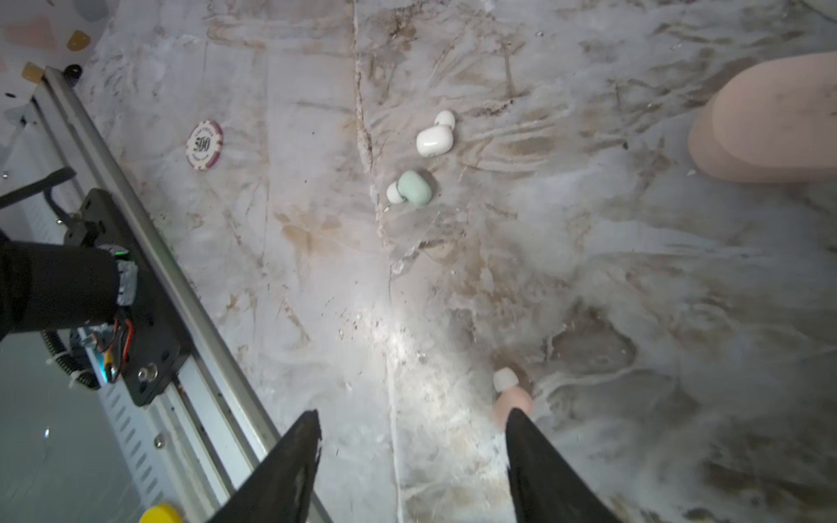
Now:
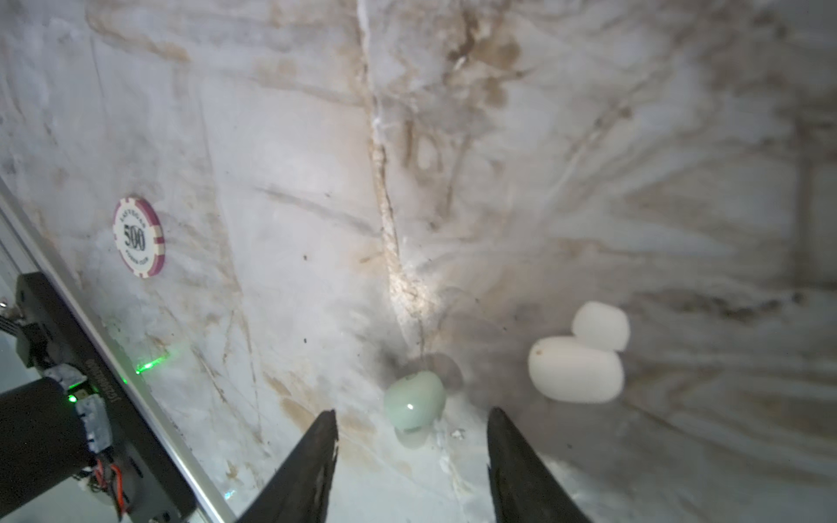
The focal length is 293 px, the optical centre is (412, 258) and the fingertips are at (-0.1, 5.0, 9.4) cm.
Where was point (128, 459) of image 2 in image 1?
[144, 313]
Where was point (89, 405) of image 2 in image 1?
[127, 266]
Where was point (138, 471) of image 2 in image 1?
[150, 321]
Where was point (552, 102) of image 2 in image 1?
[428, 46]
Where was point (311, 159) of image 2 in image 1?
[323, 83]
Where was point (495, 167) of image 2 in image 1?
[407, 73]
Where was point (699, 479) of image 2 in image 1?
[491, 191]
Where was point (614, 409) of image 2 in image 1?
[456, 168]
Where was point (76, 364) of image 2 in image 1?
[121, 244]
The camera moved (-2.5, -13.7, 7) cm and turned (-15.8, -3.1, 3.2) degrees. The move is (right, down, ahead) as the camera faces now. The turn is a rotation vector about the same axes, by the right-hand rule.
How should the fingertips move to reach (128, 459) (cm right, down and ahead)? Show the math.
Same point in image 1: (144, 313)
Lens distortion: small
Without the rotation = (144, 313) rotated by (15.8, 3.1, -3.2) degrees = (177, 244)
Parallax in y = 244 - 459 = -215 px
Pixels from centre = 244 - 258 = -14 px
Depth = (focal length * move down - pixels from centre * move ahead) / parallax = (293 * (-13.7) - (-14) * 7) / (-215) = (-4014.1 - (-98)) / (-215) = -3916.1 / (-215) = 18.2 cm
Right of the camera ≈ -17.7 cm
Down from the camera ≈ 11.7 cm
Offset = (right, down, depth) - fingertips = (-17.7, 11.7, 18.2) - (-0.1, 5.0, 9.4) = (-17.6, 6.7, 8.8) cm
Is that point where the fingertips would close? no
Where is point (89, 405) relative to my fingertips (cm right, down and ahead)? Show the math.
Same point in image 1: (127, 266)
Lens distortion: small
Without the rotation = (127, 266) rotated by (15.8, 3.1, -3.2) degrees = (149, 201)
Parallax in y = 201 - 405 = -204 px
Pixels from centre = 201 - 258 = -57 px
Depth = (focal length * move down - pixels from centre * move ahead) / parallax = (293 * (-13.7) - (-57) * 7) / (-204) = (-4014.1 - (-399)) / (-204) = -3615.1 / (-204) = 17.7 cm
Right of the camera ≈ -19.7 cm
Down from the camera ≈ 8.3 cm
Offset = (right, down, depth) - fingertips = (-19.7, 8.3, 17.7) - (-0.1, 5.0, 9.4) = (-19.6, 3.3, 8.3) cm
Is that point where the fingertips would close? no
